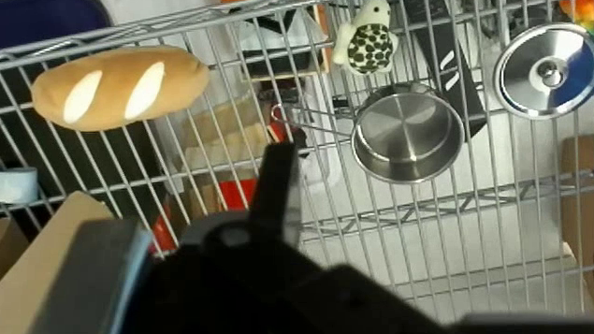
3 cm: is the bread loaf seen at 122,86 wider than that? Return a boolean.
True
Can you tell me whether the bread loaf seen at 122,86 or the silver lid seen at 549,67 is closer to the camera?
bread loaf
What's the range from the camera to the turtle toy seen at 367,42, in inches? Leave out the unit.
21.6
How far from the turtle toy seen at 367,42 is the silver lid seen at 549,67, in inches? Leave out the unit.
7.0
